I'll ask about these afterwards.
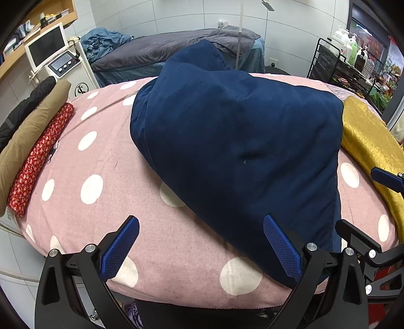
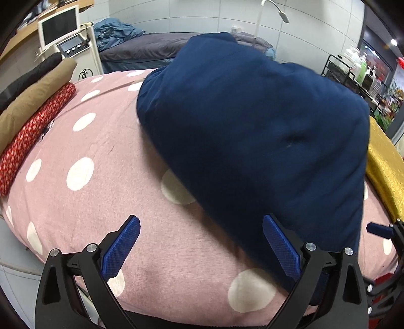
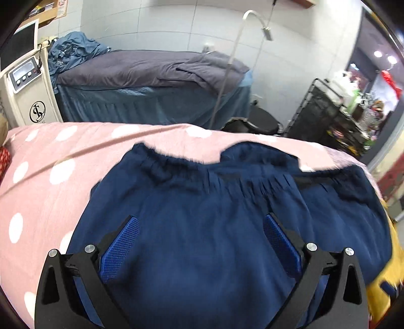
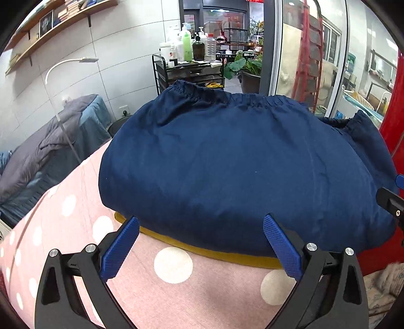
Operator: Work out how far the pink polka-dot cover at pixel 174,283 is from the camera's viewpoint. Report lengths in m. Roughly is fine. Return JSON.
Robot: {"estimate_m": 0.22}
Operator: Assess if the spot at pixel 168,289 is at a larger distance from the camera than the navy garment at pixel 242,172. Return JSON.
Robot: {"estimate": true}
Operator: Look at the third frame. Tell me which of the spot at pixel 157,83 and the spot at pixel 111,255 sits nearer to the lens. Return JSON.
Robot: {"estimate": "spot at pixel 111,255"}
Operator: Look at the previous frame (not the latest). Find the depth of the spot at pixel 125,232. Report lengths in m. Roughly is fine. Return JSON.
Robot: {"estimate_m": 0.09}
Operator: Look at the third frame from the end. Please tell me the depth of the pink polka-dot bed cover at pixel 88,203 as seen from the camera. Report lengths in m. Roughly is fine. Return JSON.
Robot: {"estimate_m": 0.21}
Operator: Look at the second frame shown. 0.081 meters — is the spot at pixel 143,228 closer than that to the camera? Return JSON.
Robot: {"estimate": false}
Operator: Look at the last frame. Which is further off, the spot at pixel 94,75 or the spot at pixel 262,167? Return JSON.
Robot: {"estimate": "spot at pixel 94,75"}
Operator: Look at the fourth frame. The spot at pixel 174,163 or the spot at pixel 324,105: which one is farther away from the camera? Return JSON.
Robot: {"estimate": "spot at pixel 324,105"}
